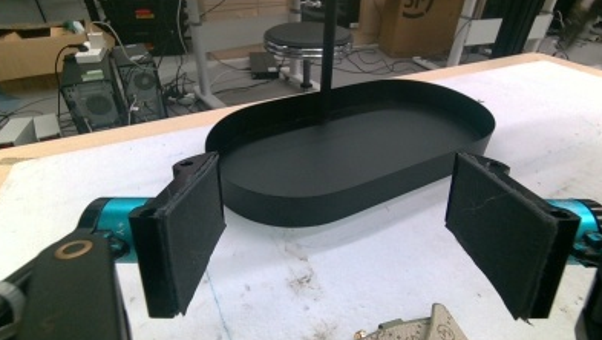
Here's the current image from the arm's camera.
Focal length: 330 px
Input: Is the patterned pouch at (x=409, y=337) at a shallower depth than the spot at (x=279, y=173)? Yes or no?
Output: yes
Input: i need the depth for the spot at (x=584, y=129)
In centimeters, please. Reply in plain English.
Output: Maybe 38.7 cm.
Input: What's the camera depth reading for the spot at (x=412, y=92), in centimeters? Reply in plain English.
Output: Estimated at 40.5 cm.
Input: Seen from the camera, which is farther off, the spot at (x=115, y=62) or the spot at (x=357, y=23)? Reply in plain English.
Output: My answer is the spot at (x=357, y=23).
